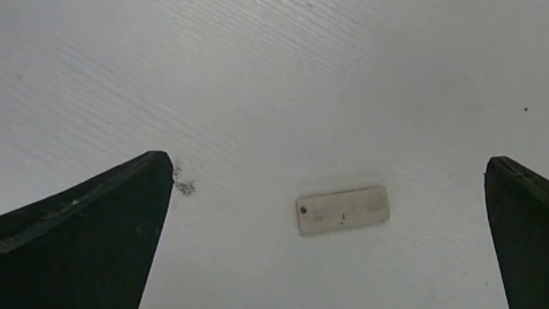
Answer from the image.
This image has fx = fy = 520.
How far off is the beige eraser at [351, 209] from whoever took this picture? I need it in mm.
about 303 mm
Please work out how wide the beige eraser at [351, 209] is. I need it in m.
about 0.020 m
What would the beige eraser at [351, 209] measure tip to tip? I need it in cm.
about 5.3 cm
